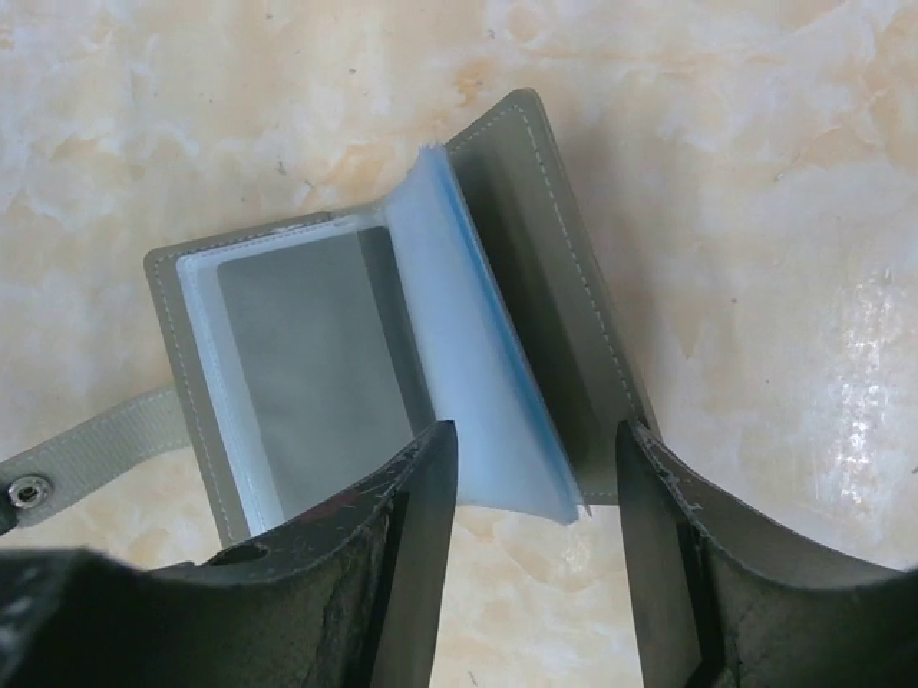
### Report the depth value at the grey card holder at (330, 351).
186 mm.

### does the gripper need to shift left to line up with the grey card holder at (330, 351)
True or false?
True.

